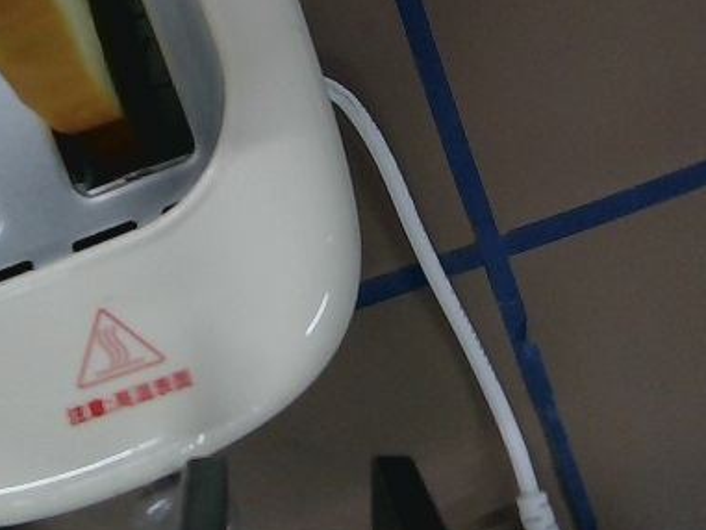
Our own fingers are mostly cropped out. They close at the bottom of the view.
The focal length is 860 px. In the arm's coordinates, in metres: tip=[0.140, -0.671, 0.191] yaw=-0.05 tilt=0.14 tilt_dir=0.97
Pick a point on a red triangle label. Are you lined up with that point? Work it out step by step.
Red triangle label: at (125, 358)
Going straight down, the gripper lands at: (233, 355)
Gap right in the picture ~ -0.034 m
Gap up in the picture ~ 0.024 m
Picture right, in the arm's axes = (cos(yaw), sin(yaw)) = (cos(-0.05), sin(-0.05)) = (0.999, -0.050)
Picture up, in the arm's axes = (-sin(yaw), cos(yaw)) = (0.050, 0.999)
Move = gap right * picture right + gap up * picture up = -0.034 * (0.999, -0.050) + 0.024 * (0.050, 0.999) = (-0.033, 0.026) m
Target = tip + move = (0.140, -0.671) + (-0.033, 0.026) = (0.107, -0.645) m
Length of the move = sqrt((-0.033)**2 + 0.026**2) = 0.042 m
Lined up (within 0.02 m)? 0.042 >= 0.02, so no
